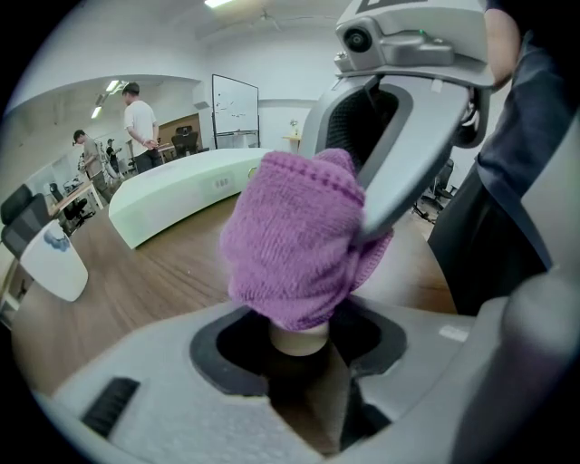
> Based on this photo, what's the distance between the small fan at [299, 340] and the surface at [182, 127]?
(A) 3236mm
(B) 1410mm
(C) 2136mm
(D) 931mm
A
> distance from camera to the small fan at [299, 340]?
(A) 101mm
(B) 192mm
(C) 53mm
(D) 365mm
C
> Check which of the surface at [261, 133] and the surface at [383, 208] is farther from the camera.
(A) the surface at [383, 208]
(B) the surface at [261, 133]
B
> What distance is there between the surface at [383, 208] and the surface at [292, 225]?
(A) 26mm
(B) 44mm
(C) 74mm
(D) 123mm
B
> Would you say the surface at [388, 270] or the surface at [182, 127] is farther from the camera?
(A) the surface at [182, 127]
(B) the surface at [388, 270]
A
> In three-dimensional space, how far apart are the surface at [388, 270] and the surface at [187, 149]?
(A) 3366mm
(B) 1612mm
A
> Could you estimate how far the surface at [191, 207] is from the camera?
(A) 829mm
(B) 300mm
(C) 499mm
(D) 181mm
D
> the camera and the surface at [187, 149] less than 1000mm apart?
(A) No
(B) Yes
A
